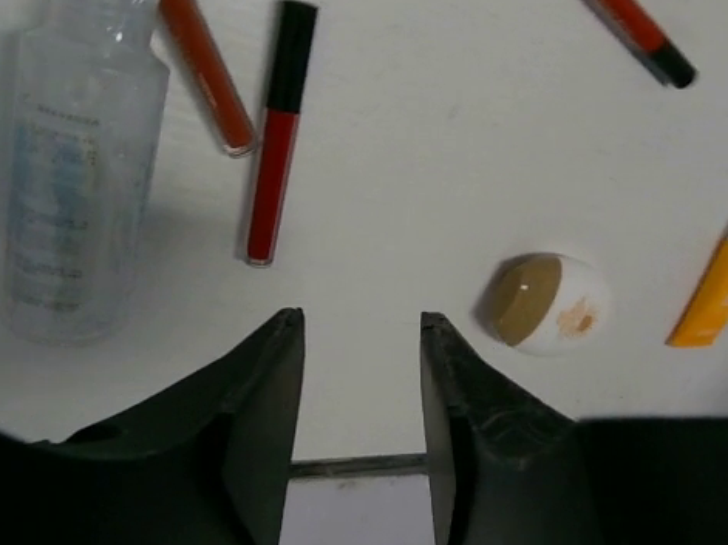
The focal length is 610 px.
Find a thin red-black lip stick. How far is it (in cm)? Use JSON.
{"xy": [295, 25], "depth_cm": 21.1}
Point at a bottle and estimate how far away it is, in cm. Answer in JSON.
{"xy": [90, 94], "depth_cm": 16.6}
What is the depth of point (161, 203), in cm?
22.8
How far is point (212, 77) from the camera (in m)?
0.21
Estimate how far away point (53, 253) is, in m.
0.18
